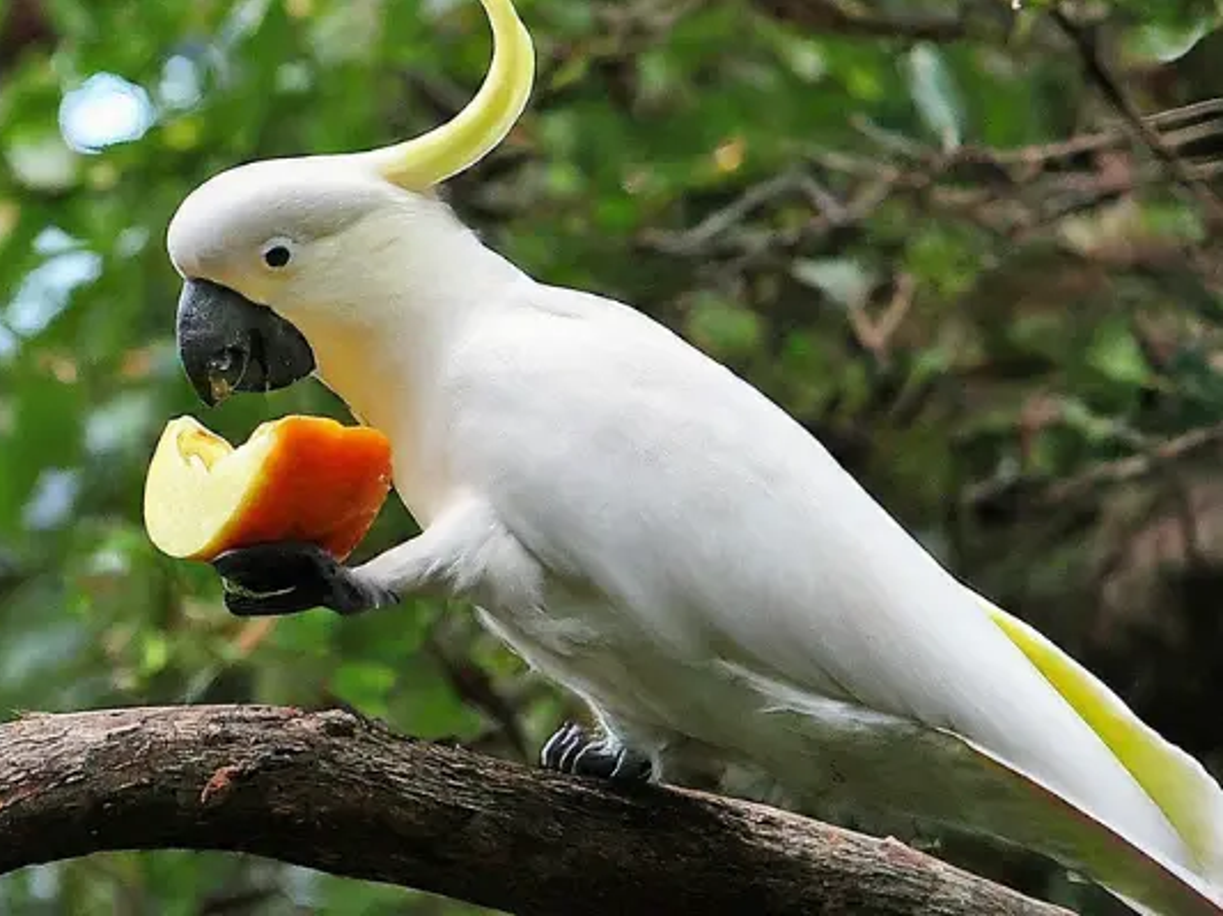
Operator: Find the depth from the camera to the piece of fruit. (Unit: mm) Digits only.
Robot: 777
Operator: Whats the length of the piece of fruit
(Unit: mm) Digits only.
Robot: 72
